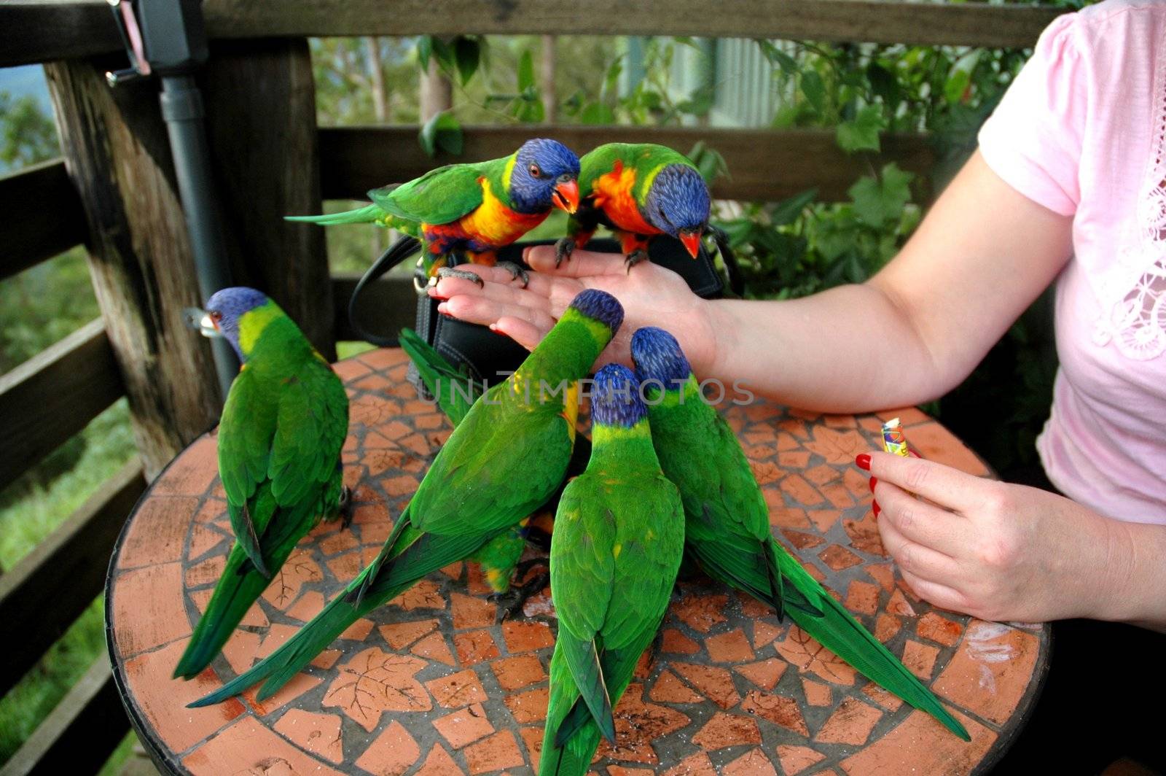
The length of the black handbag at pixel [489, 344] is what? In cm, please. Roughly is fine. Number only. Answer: 25
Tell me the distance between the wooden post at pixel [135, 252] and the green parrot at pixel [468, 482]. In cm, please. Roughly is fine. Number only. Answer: 52
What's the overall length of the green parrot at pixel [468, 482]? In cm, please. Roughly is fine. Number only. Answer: 30
